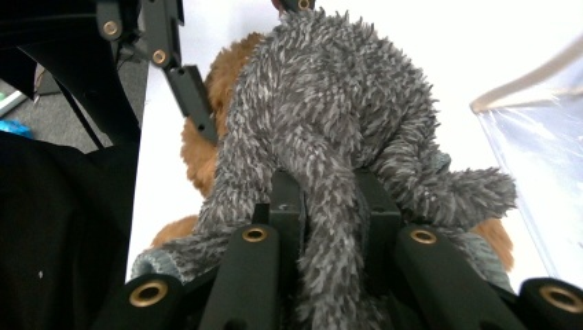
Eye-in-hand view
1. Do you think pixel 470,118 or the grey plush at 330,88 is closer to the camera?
grey plush at 330,88
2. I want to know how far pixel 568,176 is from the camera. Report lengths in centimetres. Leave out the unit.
23.0
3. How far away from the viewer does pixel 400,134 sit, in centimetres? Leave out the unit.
10.5
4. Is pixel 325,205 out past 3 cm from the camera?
Yes
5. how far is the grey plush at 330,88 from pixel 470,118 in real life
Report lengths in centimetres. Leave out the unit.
21.9
